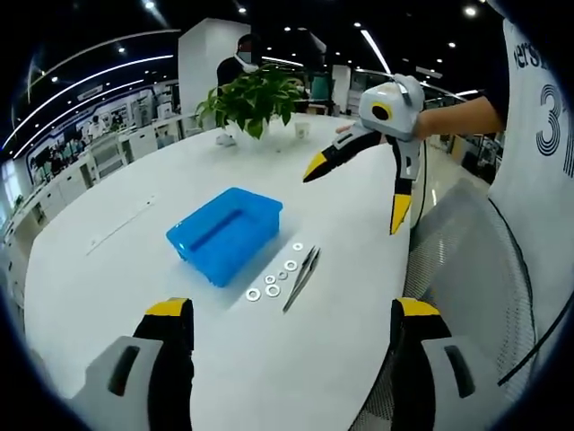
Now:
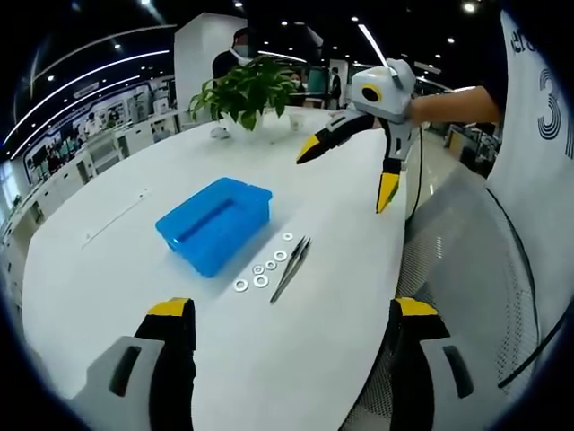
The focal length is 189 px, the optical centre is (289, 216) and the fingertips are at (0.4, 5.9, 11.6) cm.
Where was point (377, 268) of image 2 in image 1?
[383, 281]
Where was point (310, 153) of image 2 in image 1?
[317, 171]
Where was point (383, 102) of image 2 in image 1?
[393, 121]
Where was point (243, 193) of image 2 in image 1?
[253, 204]
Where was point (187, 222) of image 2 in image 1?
[198, 231]
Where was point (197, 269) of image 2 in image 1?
[209, 279]
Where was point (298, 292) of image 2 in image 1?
[309, 301]
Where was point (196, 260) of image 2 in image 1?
[208, 270]
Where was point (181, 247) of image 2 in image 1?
[192, 256]
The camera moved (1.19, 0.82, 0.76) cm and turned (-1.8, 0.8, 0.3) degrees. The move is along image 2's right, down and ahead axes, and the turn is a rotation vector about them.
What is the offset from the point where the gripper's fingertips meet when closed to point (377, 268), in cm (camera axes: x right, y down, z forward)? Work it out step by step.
In image 1: (383, 281)
Lens distortion: too large to triangulate
Depth by eye ≈ 25.2 cm
Right of the camera ≈ 12.9 cm
Down from the camera ≈ 7.7 cm
From the fingertips = (right, down, depth) - fingertips = (12.9, 7.7, 25.2) - (0.4, 5.9, 11.6) = (12.5, 1.8, 13.6) cm
Would the fingertips close on that exact spot? no
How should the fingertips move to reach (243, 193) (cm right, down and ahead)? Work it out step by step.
In image 1: (253, 204)
Lens distortion: small
Without the rotation = (253, 204) rotated by (1.8, -0.8, -0.3) degrees = (250, 198)
Disparity in x = 250 - 243 = 7 px, too small to triangulate
Depth by eye ≈ 34.1 cm
Right of the camera ≈ -8.6 cm
Down from the camera ≈ -4.2 cm
From the fingertips = (right, down, depth) - fingertips = (-8.6, -4.2, 34.1) - (0.4, 5.9, 11.6) = (-9.0, -10.1, 22.5) cm
Would the fingertips close on that exact spot? no
